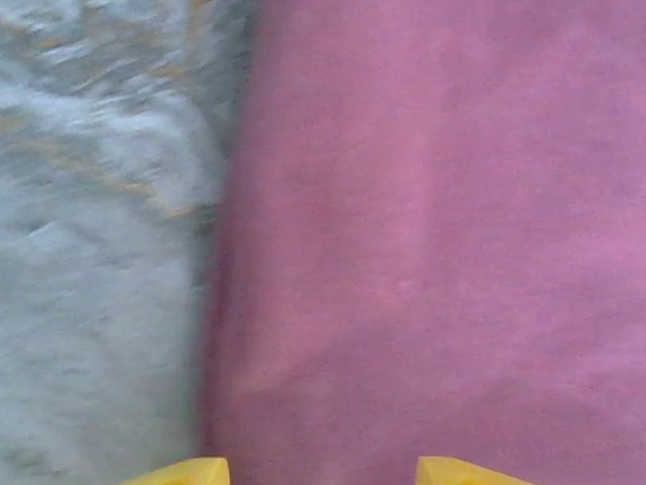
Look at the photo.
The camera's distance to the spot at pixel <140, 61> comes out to 11.7 centimetres.
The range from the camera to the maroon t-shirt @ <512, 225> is 15.0 centimetres.
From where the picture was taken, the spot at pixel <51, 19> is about 11.0 centimetres away.
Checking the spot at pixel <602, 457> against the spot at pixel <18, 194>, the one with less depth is the spot at pixel <18, 194>.
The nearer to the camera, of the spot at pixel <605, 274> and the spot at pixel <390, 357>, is the spot at pixel <390, 357>.
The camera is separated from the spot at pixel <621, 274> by 16.0 centimetres.
